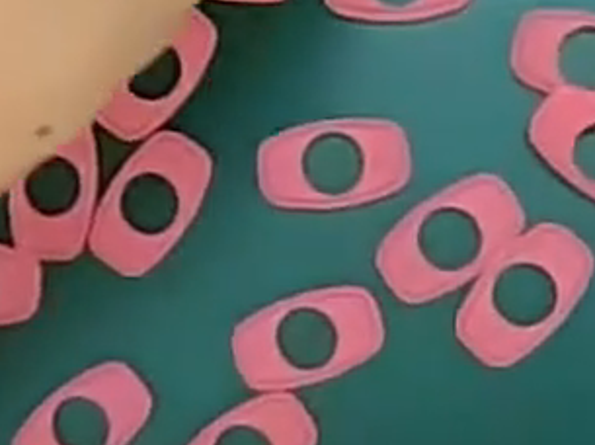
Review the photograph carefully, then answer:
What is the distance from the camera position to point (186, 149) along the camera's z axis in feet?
1.021

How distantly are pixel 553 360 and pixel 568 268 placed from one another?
103 millimetres

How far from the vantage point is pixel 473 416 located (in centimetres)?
39.7

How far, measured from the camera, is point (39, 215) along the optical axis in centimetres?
31.4

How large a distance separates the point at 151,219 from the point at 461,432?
0.129m

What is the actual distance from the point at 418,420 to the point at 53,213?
132mm

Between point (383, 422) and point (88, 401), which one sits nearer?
point (88, 401)

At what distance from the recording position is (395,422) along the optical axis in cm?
39.3

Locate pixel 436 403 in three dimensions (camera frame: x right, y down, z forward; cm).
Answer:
(3.9, 5.0, 39.6)

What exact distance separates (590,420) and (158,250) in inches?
5.83

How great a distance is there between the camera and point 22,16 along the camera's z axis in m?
0.197

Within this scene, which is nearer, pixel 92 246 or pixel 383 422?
pixel 92 246

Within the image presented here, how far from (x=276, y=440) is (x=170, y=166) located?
6.4cm

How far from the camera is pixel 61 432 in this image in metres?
0.317

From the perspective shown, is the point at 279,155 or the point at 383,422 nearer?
the point at 279,155

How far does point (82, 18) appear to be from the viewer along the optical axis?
0.667ft

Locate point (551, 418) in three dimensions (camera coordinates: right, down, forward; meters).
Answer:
(0.071, 0.055, 0.397)

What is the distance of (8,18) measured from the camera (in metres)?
0.196

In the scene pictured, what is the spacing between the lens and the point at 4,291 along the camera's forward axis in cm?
31.6

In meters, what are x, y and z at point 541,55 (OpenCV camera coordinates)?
(0.052, -0.035, 0.298)
